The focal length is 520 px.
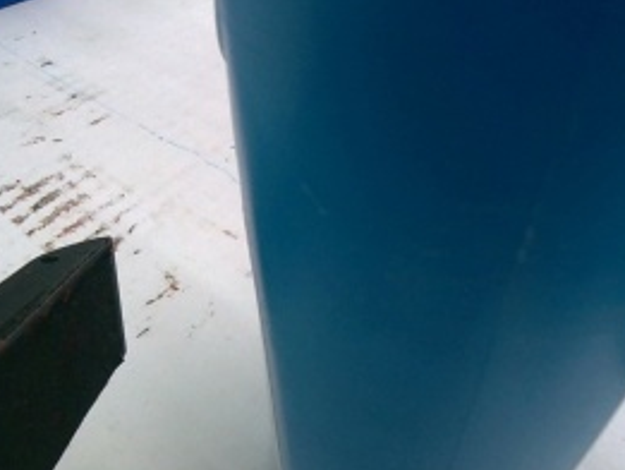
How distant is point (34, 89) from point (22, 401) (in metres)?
0.276

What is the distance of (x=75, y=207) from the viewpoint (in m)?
0.224

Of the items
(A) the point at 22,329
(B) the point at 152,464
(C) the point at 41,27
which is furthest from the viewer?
(C) the point at 41,27

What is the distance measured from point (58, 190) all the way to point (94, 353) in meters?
0.170

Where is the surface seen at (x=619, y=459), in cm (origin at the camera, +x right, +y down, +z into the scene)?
(8.8, 6.5, 14.9)

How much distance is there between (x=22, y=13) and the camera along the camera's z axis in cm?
36.7

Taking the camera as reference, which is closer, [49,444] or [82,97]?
[49,444]

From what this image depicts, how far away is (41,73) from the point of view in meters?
0.306

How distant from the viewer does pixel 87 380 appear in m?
0.083

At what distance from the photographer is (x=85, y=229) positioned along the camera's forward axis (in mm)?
214

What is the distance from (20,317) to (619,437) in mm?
162

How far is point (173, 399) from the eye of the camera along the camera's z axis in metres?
0.162

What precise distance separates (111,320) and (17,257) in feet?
0.456

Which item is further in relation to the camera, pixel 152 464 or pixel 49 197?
pixel 49 197

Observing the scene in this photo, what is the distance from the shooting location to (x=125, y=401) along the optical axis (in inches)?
6.37

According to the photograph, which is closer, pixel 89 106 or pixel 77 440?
pixel 77 440

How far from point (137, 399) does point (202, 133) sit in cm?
14.4

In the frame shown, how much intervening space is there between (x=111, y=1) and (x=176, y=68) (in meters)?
0.124

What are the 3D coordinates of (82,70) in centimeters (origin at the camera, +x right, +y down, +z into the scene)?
(-13.7, -9.8, 30.8)

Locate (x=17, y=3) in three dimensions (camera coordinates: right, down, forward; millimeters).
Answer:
(-217, -170, 380)

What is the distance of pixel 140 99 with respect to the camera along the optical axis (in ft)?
0.935

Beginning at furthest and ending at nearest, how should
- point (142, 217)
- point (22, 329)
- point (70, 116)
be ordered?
point (70, 116), point (142, 217), point (22, 329)

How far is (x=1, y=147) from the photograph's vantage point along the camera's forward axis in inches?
10.01
